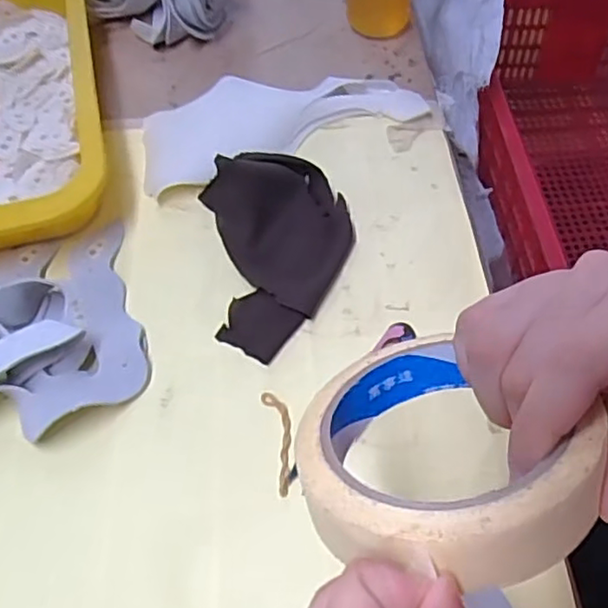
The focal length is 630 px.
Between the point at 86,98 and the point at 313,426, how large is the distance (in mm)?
297

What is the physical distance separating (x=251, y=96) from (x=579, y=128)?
0.723 m

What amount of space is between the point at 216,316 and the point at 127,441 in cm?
8.0

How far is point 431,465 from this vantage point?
0.310 meters

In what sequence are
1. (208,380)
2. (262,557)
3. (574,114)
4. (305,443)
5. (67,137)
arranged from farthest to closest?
(574,114) > (67,137) > (208,380) > (262,557) > (305,443)

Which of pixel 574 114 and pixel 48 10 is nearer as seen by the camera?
pixel 48 10

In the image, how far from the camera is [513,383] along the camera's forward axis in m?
0.194

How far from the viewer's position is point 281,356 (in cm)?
35.3

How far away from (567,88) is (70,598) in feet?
3.442

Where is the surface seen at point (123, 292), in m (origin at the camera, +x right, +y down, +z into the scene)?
(-0.099, -0.007, 0.382)

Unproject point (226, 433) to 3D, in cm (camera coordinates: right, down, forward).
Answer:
(-3.6, 6.4, 33.3)

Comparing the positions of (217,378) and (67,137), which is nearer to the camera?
(217,378)

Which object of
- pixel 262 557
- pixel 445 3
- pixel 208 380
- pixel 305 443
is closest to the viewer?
pixel 305 443

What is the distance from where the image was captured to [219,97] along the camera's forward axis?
46.0 centimetres

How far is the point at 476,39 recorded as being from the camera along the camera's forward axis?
0.725m

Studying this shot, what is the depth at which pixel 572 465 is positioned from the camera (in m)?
0.169

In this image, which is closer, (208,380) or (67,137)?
(208,380)

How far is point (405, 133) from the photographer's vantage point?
44.0 centimetres

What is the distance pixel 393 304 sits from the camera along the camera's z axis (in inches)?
14.47

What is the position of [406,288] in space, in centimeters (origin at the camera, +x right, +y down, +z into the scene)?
(6.2, -1.0, 37.1)

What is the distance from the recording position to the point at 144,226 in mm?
410

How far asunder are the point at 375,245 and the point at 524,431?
0.227m

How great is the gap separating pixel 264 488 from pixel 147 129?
0.869 feet
